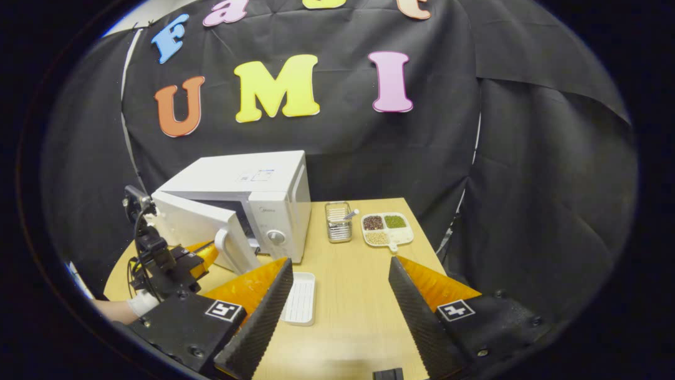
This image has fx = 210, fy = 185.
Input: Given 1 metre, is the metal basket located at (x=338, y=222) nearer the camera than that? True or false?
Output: True.
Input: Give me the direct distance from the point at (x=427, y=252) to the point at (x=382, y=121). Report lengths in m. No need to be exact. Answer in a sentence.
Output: Going straight from the point at (x=427, y=252) to the point at (x=382, y=121) covers 0.58 metres.
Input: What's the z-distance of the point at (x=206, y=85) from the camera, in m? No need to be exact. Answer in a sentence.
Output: Seen from the camera, the point at (x=206, y=85) lies at a depth of 0.62 metres.
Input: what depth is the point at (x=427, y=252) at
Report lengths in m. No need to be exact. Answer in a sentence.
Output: The point at (x=427, y=252) has a depth from the camera of 0.51 metres.
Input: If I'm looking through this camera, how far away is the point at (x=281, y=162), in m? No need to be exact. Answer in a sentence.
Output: The photo places the point at (x=281, y=162) at a depth of 0.55 metres.
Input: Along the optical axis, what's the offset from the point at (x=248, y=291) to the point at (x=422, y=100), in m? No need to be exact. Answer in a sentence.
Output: The offset in depth of the point at (x=422, y=100) relative to the point at (x=248, y=291) is 0.61 metres.
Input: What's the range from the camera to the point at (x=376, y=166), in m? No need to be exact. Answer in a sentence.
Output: Along the camera's viewing axis, the point at (x=376, y=166) is 0.85 metres out.
